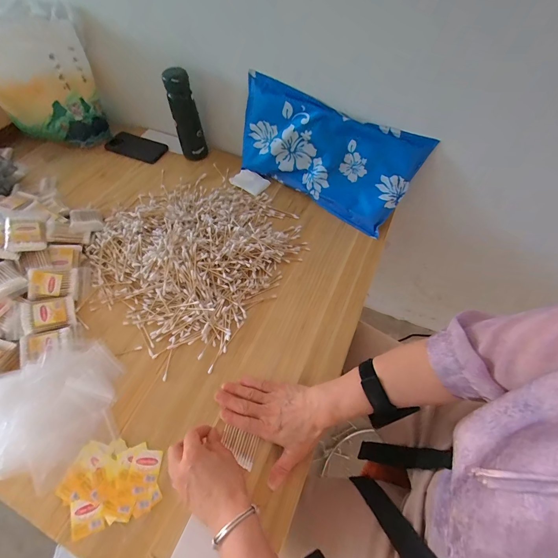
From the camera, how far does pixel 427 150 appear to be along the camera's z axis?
47.8cm

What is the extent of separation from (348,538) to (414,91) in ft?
1.90

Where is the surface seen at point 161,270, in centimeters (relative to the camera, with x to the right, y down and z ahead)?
(-21.2, -1.5, 51.4)

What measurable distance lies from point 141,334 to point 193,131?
0.47 metres

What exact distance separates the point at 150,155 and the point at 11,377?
55.4cm

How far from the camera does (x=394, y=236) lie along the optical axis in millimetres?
674

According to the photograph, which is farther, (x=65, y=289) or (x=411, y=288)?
(x=411, y=288)

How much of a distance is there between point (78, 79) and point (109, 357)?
65.8cm

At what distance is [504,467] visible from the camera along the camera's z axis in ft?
0.71

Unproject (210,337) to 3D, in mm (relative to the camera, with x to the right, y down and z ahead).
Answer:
(-116, 99, 481)

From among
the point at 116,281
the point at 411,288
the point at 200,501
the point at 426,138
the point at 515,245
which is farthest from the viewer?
the point at 411,288

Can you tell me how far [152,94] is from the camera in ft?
2.35

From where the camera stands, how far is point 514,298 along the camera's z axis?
688mm

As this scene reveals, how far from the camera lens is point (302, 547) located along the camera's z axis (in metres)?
0.39

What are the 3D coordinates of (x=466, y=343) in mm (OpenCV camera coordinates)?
(195, 67, 296)

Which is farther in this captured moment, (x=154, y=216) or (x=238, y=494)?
(x=154, y=216)

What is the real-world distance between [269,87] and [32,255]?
1.751ft

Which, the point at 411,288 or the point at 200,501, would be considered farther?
the point at 411,288

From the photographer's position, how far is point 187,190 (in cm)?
64.7

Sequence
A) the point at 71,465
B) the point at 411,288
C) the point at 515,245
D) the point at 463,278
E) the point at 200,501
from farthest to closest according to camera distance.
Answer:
the point at 411,288
the point at 463,278
the point at 515,245
the point at 71,465
the point at 200,501

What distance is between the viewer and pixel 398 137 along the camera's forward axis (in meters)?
0.49

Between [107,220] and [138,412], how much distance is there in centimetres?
38.4

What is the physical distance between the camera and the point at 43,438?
384 millimetres
